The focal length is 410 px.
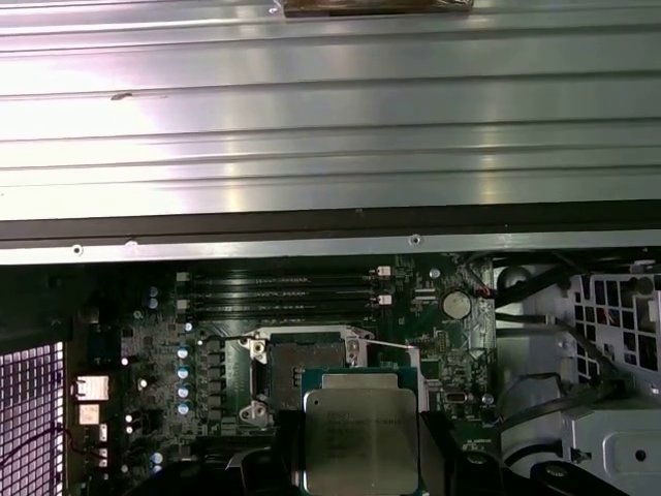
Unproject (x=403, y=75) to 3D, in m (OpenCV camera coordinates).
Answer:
(0.062, -0.148, 0.339)

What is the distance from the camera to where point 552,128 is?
0.334 m

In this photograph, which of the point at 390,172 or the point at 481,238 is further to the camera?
the point at 390,172

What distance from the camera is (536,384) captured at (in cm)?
31.5

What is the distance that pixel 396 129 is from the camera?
13.36 inches

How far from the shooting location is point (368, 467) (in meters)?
0.149

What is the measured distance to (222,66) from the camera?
346mm

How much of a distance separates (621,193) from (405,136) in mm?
182

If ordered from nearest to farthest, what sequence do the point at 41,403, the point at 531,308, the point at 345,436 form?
the point at 345,436, the point at 41,403, the point at 531,308

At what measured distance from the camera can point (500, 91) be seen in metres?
0.336

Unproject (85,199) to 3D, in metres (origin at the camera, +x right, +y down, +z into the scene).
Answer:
(-0.209, -0.046, 0.348)

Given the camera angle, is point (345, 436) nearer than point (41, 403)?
Yes

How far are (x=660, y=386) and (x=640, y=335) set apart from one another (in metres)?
0.029

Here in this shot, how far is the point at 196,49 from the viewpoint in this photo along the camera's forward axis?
0.348m

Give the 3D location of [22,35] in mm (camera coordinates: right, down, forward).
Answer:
(-269, -191, 355)

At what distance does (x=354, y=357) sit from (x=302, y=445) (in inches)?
6.30

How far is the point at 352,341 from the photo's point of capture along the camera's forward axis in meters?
0.302

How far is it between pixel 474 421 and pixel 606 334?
0.359 ft

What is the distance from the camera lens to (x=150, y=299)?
31.3 centimetres

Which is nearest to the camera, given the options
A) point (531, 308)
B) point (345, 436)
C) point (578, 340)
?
point (345, 436)

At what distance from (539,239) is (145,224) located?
0.514 feet

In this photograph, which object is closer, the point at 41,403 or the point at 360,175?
the point at 41,403

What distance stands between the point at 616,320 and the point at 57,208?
0.436m
